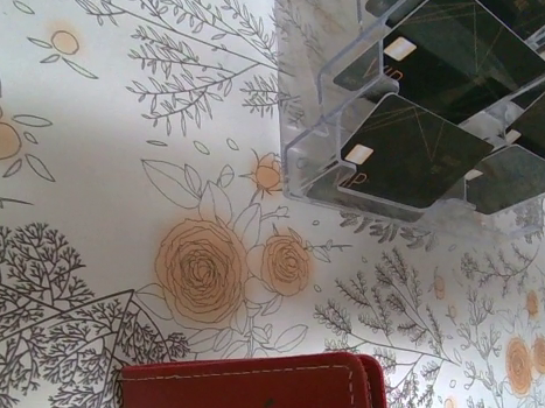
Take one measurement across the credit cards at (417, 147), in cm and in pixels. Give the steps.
Actual size: about 4.4 cm
Edges: (390, 201), (435, 115)
Apparent size = sqrt((435 - 390)^2 + (201 - 115)^2) = 97 px
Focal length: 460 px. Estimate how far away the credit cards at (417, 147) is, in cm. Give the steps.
Depth = focal length * actual size / apparent size = 460 * 4.4 / 97 = 20.9 cm
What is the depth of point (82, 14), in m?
0.15
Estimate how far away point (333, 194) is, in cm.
19.9
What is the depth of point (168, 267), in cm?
15.9
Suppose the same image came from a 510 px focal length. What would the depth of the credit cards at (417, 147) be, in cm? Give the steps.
Depth = focal length * actual size / apparent size = 510 * 4.4 / 97 = 23.1 cm
